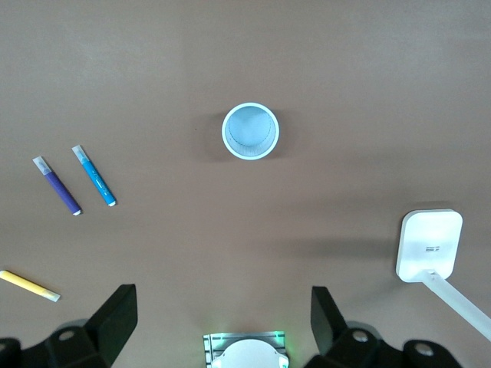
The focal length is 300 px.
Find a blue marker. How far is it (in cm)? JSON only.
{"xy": [90, 170], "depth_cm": 57.5}
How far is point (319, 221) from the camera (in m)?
0.623
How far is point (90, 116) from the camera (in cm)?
55.1
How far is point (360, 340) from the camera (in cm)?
10.2
